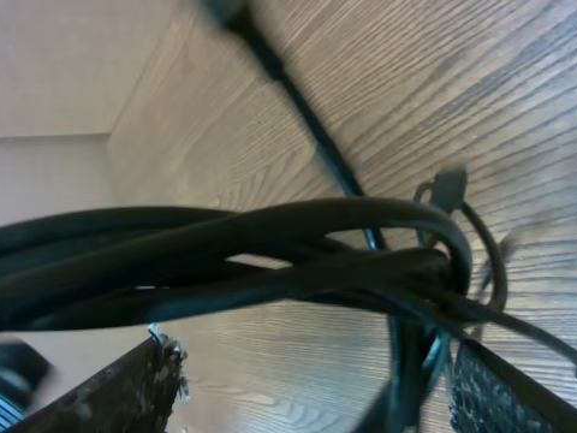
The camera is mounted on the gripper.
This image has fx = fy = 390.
Question: Depth to pixel [527, 197], please. Report lengths in cm.
Answer: Roughly 22.5 cm.

Question: Which is further into the scene, pixel [398, 243] or pixel [268, 182]?
Answer: Looks like pixel [268, 182].

Question: I'm trying to figure out how much farther back pixel [51, 202] is than pixel [248, 224]. Any idea, in cm?
Answer: Pixel [51, 202] sits 79.0 cm further back.

Question: Would you say pixel [553, 21] sits under 10 cm away from the camera? Reply YES or NO.
Answer: NO.

Question: What is the depth value of pixel [561, 312], in cm?
Answer: It's about 22.2 cm away.

Question: Please estimate how far pixel [398, 243] lies from pixel [527, 197]. Report lengths in cm.
Answer: The distance is about 10.8 cm.

